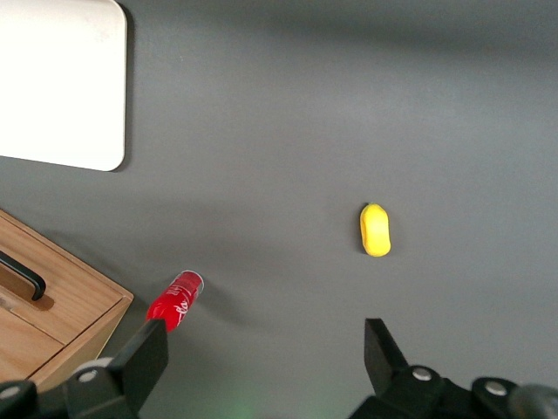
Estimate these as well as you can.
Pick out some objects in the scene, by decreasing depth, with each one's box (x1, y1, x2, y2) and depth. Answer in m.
1. white tray: [0, 0, 126, 170]; 0.531 m
2. yellow block: [360, 203, 391, 257]; 0.512 m
3. red soda can: [146, 271, 204, 333]; 0.500 m
4. wooden drawer box: [0, 210, 133, 391]; 0.450 m

